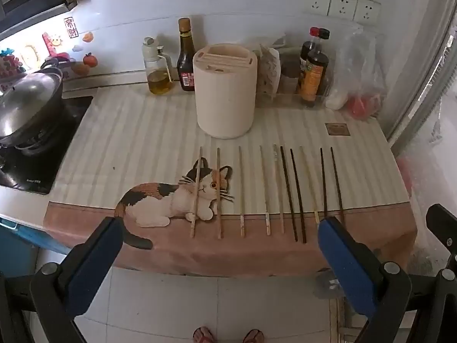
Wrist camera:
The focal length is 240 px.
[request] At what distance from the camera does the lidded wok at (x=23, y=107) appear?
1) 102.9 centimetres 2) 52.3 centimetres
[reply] 2
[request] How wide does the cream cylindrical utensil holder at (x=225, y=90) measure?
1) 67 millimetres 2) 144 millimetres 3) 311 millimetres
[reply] 2
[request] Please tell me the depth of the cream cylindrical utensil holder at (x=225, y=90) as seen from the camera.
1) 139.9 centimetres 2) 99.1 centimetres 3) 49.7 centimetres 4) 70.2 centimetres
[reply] 3
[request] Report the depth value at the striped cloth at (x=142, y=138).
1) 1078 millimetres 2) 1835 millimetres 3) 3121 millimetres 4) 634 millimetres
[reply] 4
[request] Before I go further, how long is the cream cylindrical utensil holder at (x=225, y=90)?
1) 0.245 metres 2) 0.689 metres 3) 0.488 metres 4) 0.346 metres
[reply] 1
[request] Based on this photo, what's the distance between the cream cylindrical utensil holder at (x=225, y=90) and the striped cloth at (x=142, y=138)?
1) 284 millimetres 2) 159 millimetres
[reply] 1
